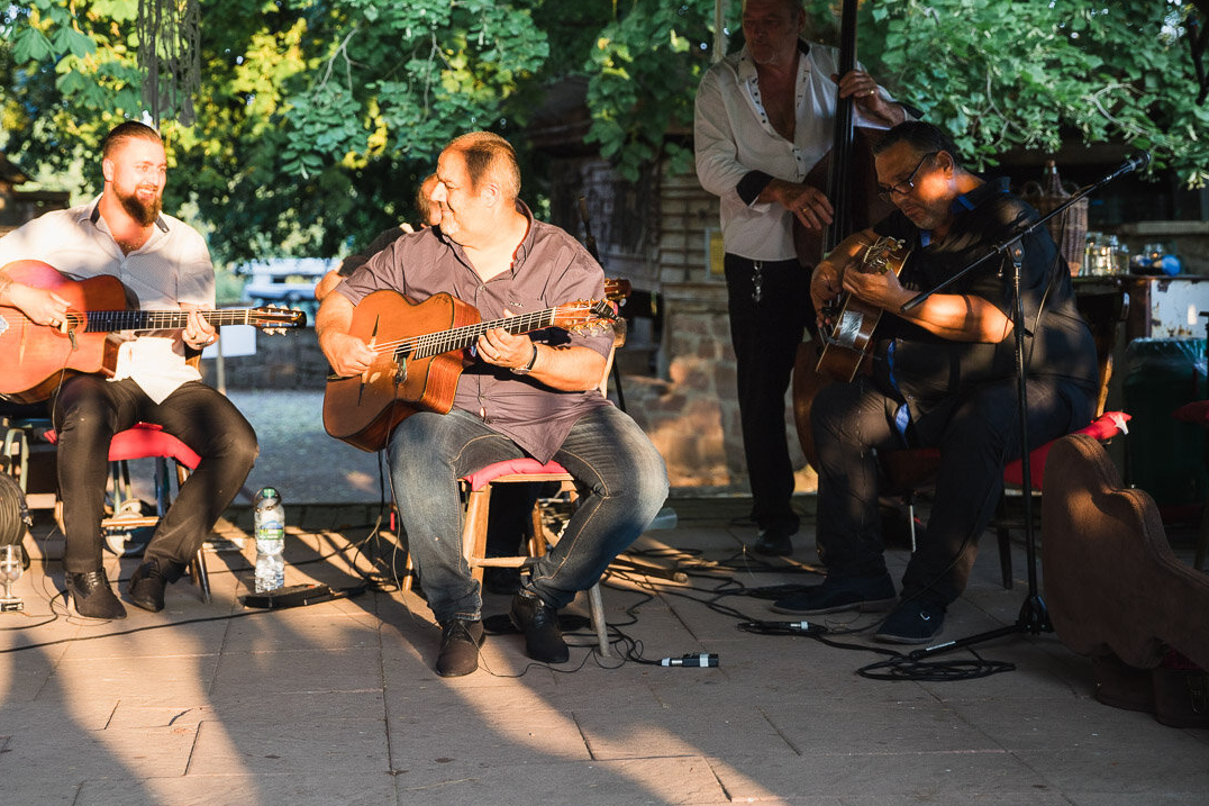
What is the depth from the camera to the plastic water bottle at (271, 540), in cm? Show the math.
Opposite edges: (269, 487), (270, 592)
True size across the line of sight ≈ 33.8 cm
Apparent size = √((270 − 269)² + (592 − 487)²) = 105 px
Focal length ≈ 1400 px
Distance = focal length × true size / apparent size = 1400 × 33.8 / 105 = 450.7 cm
